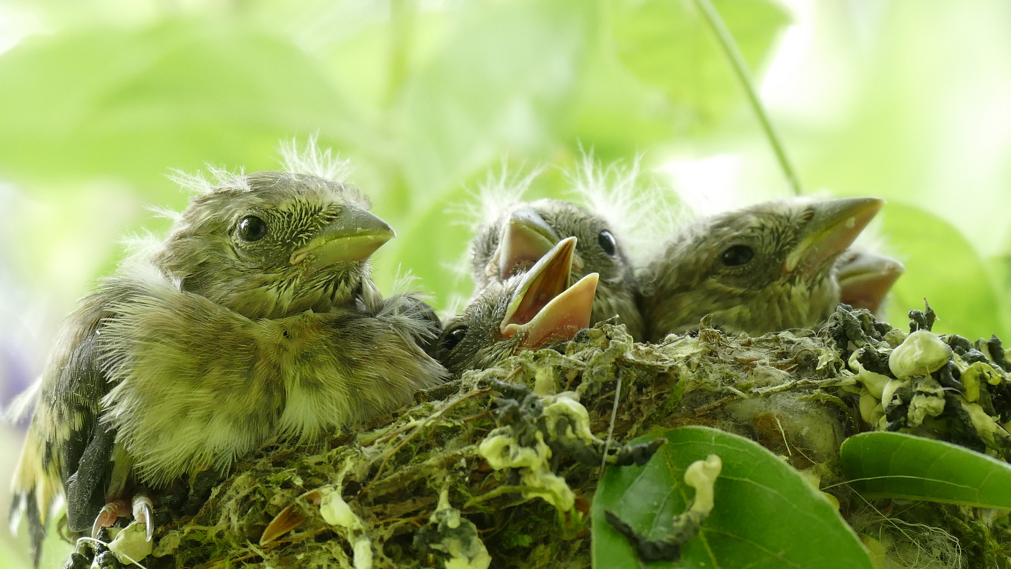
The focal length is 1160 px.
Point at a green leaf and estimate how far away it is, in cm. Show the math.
Pixel: (939, 274)
Edges: (889, 204), (985, 336)
Size in the image = sqrt((985 - 889)**2 + (336 - 204)**2) = 163 px
Real size ~ 2.4 cm
Depth = focal length * real size / size in the image = 1160 * 2.4 / 163 = 17.1 cm
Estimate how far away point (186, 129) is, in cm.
18.3
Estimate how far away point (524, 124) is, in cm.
17.9
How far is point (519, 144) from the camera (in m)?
0.178
